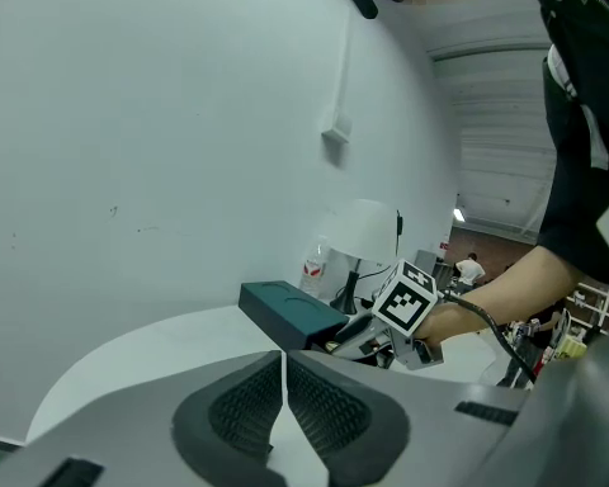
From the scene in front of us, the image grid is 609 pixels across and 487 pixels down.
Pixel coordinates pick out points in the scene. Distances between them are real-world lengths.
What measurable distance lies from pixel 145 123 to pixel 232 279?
409mm

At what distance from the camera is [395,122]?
0.798 metres

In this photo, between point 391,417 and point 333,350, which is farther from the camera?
point 333,350

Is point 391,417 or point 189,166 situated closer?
point 391,417

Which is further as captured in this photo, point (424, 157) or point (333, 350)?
point (424, 157)

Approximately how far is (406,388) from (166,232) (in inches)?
17.66

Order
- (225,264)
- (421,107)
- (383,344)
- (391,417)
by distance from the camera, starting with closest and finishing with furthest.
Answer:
(391,417) → (383,344) → (225,264) → (421,107)

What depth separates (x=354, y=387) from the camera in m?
0.066

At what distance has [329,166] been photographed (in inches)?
23.50

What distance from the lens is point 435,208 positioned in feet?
4.340

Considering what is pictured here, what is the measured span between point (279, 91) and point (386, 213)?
17.37 inches

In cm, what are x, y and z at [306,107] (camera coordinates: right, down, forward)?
(1.4, -39.7, 50.4)

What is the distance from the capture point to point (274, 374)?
0.088 m

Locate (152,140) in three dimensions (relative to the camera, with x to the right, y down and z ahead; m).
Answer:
(-0.296, -0.218, 0.295)

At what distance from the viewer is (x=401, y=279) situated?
0.795ft

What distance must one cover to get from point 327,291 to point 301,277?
0.170 metres

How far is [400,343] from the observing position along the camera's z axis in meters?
0.246

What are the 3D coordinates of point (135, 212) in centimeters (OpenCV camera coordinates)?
(-33.7, -7.0, 30.1)

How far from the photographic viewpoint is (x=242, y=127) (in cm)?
40.9

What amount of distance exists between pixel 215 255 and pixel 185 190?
6.41 inches

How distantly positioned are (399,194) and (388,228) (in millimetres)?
480

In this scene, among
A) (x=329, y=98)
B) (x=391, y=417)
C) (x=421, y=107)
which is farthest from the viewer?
(x=421, y=107)

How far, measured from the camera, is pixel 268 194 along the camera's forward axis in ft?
1.596
